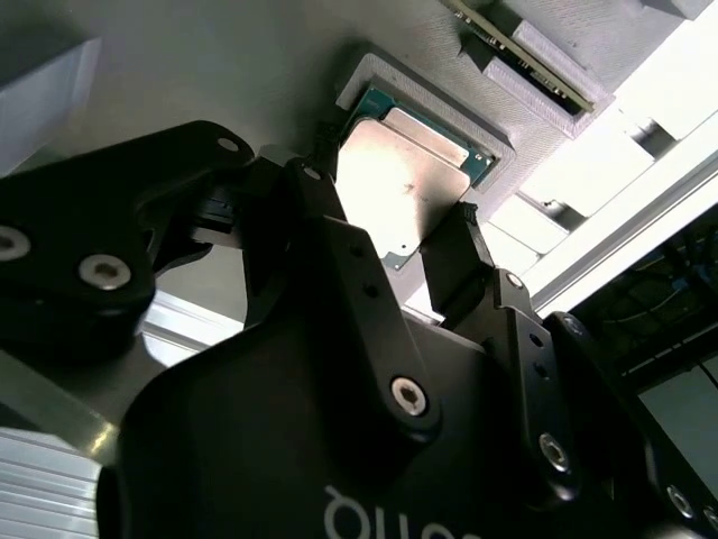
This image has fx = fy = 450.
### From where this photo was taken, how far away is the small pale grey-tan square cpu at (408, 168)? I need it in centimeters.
Estimated at 14 centimeters.

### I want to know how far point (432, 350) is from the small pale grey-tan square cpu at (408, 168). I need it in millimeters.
It's about 70 millimeters.

